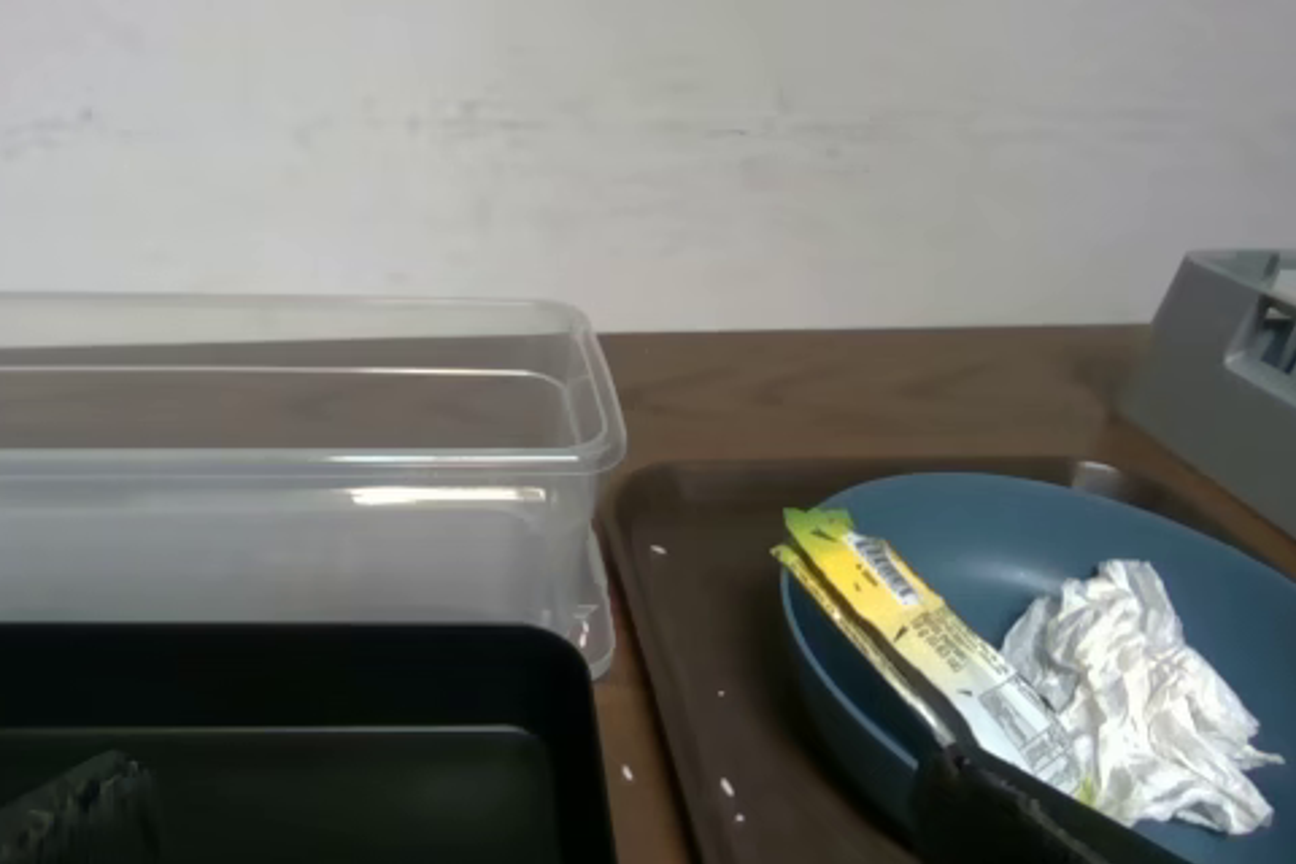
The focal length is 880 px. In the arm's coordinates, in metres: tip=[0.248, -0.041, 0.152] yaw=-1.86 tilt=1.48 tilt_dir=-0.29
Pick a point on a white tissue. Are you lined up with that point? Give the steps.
White tissue: at (1151, 711)
Spot straight below the gripper: below the picture
Offset right in the picture ≈ 0.220 m
Offset up in the picture ≈ 0.151 m
Picture right, in the arm's axes = (cos(yaw), sin(yaw)) = (cos(-1.86), sin(-1.86)) = (-0.285, -0.958)
Picture up, in the arm's axes = (-sin(yaw), cos(yaw)) = (0.958, -0.285)
Move = offset right * picture right + offset up * picture up = 0.220 * (-0.285, -0.958) + 0.151 * (0.958, -0.285) = (0.082, -0.254) m
Goal = tip + move = (0.248, -0.041) + (0.082, -0.254) = (0.330, -0.295) m
Length of the move = sqrt(0.082^2 + (-0.254)^2) = 0.267 m
Lined up (within 0.02 m)? 0.267 >= 0.02, so no
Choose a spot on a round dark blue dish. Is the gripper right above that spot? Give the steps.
Round dark blue dish: at (1000, 535)
Spot straight below the gripper: below the picture
Offset right in the picture ≈ 0.209 m
Offset up in the picture ≈ 0.247 m
Picture right, in the arm's axes = (cos(yaw), sin(yaw)) = (cos(-1.86), sin(-1.86)) = (-0.285, -0.958)
Picture up, in the arm's axes = (-sin(yaw), cos(yaw)) = (0.958, -0.285)
Move = offset right * picture right + offset up * picture up = 0.209 * (-0.285, -0.958) + 0.247 * (0.958, -0.285) = (0.177, -0.271) m
Goal = tip + move = (0.248, -0.041) + (0.177, -0.271) = (0.425, -0.312) m
Length of the move = sqrt(0.177^2 + (-0.271)^2) = 0.324 m
Lined up (within 0.02 m)? 0.324 >= 0.02, so no
